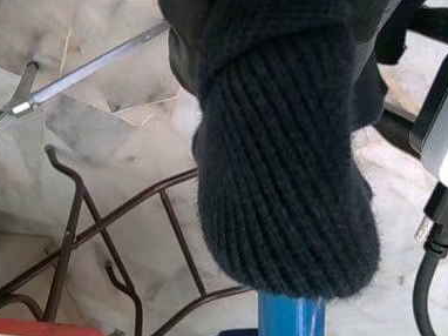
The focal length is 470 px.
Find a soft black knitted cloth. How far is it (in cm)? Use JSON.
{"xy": [287, 223], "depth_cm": 5.0}
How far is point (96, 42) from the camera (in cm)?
103.2
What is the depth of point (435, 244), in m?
0.191
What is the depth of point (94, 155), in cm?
119.9
